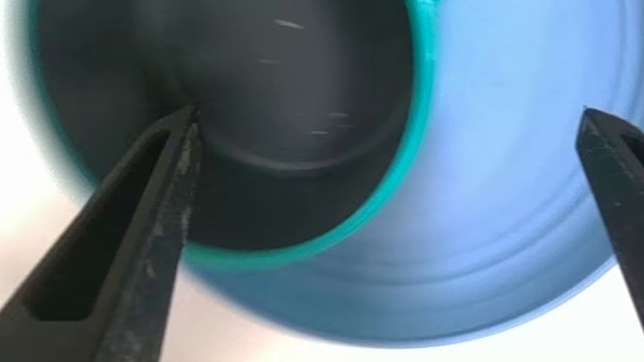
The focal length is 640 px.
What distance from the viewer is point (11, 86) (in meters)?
0.272

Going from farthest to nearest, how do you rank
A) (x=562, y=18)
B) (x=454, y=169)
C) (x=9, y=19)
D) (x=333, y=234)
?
(x=9, y=19)
(x=454, y=169)
(x=562, y=18)
(x=333, y=234)

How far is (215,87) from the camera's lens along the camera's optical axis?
0.220 metres

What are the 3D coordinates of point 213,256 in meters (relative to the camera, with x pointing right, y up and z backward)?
(-0.029, -0.020, -0.172)

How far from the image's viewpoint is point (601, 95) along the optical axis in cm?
19.9

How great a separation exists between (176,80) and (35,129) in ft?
0.309

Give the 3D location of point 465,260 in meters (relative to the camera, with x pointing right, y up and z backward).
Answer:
(0.051, -0.028, -0.227)

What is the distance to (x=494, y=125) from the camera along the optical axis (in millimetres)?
214

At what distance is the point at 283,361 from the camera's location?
278 millimetres

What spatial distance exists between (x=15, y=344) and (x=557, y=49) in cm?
17.7

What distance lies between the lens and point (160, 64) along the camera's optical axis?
0.215 meters

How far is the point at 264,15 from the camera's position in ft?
0.689

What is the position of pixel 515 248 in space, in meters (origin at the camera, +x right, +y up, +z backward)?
(0.067, -0.023, -0.219)

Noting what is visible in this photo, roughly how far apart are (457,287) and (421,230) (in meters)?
0.024

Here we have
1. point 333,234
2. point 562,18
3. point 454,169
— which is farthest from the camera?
point 454,169

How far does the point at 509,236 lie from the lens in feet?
0.724

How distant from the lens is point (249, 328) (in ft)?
0.912

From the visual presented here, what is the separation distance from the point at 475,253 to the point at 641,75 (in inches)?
3.18

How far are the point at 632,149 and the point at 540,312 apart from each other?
0.101 metres

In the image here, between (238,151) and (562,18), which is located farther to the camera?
(238,151)

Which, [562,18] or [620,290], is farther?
[620,290]

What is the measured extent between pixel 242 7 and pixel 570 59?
0.356 ft
